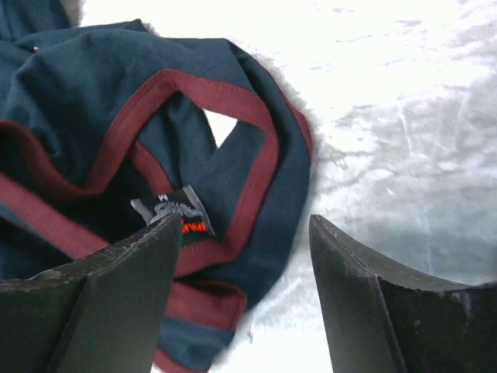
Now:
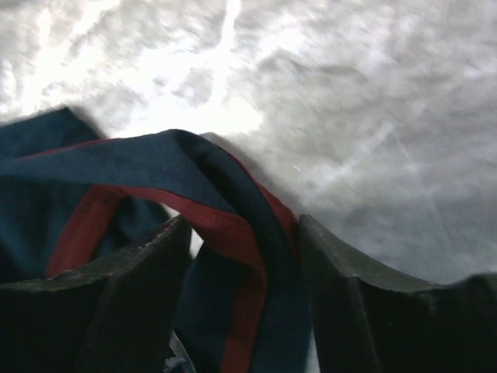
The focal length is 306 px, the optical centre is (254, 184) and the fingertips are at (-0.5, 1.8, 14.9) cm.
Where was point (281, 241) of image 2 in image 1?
[297, 134]
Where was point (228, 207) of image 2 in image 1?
[257, 92]
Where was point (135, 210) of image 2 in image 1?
[180, 107]
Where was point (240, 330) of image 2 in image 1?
[252, 188]
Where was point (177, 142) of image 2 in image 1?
[225, 48]
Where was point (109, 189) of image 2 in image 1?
[169, 78]
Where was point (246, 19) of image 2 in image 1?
out of view
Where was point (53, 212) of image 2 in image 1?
[126, 82]
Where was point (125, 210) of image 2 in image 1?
[173, 104]
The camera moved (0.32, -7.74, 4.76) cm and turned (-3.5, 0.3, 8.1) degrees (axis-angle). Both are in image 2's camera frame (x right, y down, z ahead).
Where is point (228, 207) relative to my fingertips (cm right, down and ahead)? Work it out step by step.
Same point in image 1: (257, 92)
Lens distortion: small
With the camera's turn undone = (257, 92) rotated by (3.5, -0.3, -8.1) degrees = (241, 72)
Disparity in y = 72 - 207 = -135 px
Pixels from centre = 72 - 184 = -112 px
Depth = (focal length · move down - pixels from centre · move ahead) / disparity = (306 · (-7.74) - (-112) · 4.76) / (-135) = (-2368.44 - (-533.12)) / (-135) = -1835.32 / (-135) = 13.6 cm
Right of the camera = (x - centre x) · depth / focal length = (228 - 254) · 13.6 / 306 = -1.2 cm
Down from the camera = (y - centre y) · depth / focal length = (207 - 184) · 13.6 / 306 = 1.0 cm
Offset = (right, down, depth) - fingertips = (-1.2, 1.0, 13.6) - (-0.5, 1.8, 14.9) = (-0.7, -0.8, -1.3) cm
Between the fingers? maybe
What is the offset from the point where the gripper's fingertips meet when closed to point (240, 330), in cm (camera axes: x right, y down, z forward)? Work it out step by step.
Same point in image 1: (252, 188)
Lens distortion: small
With the camera's turn undone = (252, 188) rotated by (3.5, -0.3, -8.1) degrees = (250, 170)
Disparity in y = 170 - 330 = -160 px
Pixels from centre = 170 - 184 = -14 px
Depth = (focal length · move down - pixels from centre · move ahead) / disparity = (306 · (-7.74) - (-14) · 4.76) / (-160) = (-2368.44 - (-66.64)) / (-160) = -2301.8 / (-160) = 14.4 cm
Right of the camera = (x - centre x) · depth / focal length = (240 - 254) · 14.4 / 306 = -0.7 cm
Down from the camera = (y - centre y) · depth / focal length = (330 - 184) · 14.4 / 306 = 6.9 cm
Offset = (right, down, depth) - fingertips = (-0.7, 6.9, 14.4) - (-0.5, 1.8, 14.9) = (-0.2, 5.1, -0.5) cm
Between the fingers? no
